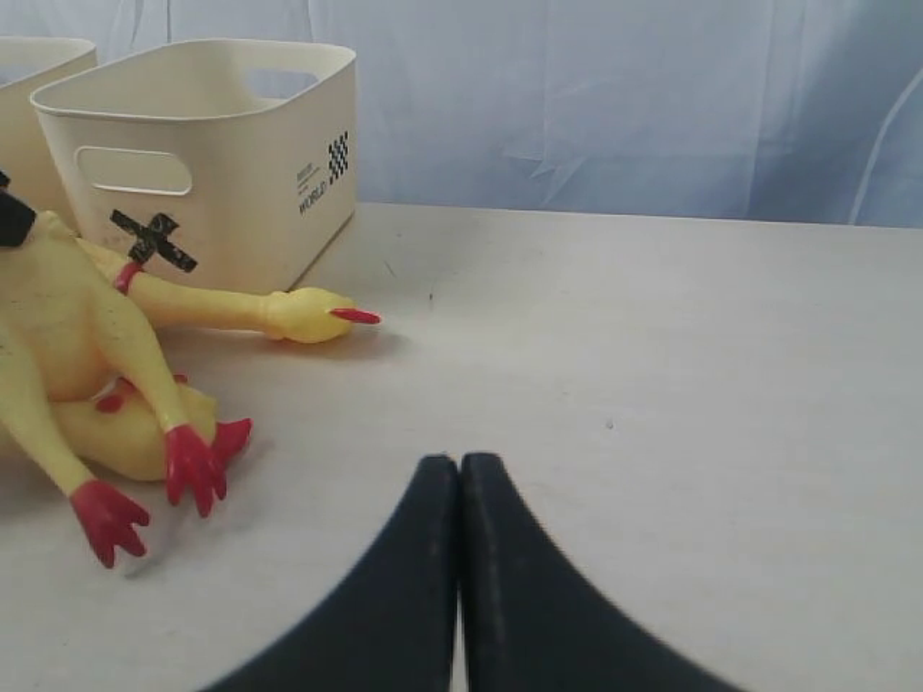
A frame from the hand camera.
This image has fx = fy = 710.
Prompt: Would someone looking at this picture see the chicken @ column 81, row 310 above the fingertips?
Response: yes

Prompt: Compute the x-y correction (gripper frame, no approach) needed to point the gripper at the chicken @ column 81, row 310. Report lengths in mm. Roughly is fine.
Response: left: 184 mm; down: 50 mm

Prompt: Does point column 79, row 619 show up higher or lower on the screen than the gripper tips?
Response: lower

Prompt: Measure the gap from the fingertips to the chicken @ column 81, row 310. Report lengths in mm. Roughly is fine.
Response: approx. 302 mm

